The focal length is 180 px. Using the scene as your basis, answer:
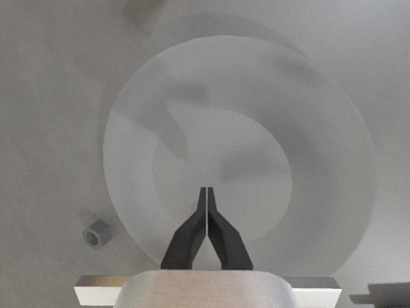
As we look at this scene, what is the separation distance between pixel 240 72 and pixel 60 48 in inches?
8.11

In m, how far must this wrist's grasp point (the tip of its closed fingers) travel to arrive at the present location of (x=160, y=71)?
0.115

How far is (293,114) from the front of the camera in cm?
13.6

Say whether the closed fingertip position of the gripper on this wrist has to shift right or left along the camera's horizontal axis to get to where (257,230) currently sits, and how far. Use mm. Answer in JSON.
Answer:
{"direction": "right", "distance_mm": 49}

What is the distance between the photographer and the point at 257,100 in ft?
0.470

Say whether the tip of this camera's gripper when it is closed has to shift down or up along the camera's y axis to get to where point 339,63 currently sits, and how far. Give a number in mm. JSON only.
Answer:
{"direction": "up", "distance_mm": 101}

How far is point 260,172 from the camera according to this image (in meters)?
0.162

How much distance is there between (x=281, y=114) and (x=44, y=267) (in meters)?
0.476

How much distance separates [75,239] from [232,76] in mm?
330

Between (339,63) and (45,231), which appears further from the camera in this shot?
(45,231)

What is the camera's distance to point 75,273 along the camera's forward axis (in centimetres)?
31.1

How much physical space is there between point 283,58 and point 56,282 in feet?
1.641

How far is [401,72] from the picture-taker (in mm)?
120

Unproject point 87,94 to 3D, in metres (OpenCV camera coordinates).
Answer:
(-0.134, -0.067, 0.207)

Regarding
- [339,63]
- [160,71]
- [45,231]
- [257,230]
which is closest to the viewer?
[339,63]

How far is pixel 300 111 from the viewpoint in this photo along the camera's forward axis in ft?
0.436

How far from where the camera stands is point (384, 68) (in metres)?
0.122

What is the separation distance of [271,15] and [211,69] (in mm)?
58

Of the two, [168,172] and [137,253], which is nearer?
[168,172]

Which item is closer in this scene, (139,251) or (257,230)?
(257,230)

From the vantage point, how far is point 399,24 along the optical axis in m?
0.115

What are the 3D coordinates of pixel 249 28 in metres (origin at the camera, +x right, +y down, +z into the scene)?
(0.034, -0.097, 0.141)

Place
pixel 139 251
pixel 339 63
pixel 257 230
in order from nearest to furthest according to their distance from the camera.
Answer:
pixel 339 63 < pixel 257 230 < pixel 139 251

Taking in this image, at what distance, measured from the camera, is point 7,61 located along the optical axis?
0.235m

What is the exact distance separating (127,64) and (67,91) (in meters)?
0.093

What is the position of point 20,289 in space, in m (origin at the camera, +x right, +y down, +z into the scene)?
(-0.404, 0.297, 0.399)

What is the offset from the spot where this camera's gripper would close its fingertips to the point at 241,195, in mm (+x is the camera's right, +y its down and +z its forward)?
(33, 2, 24)
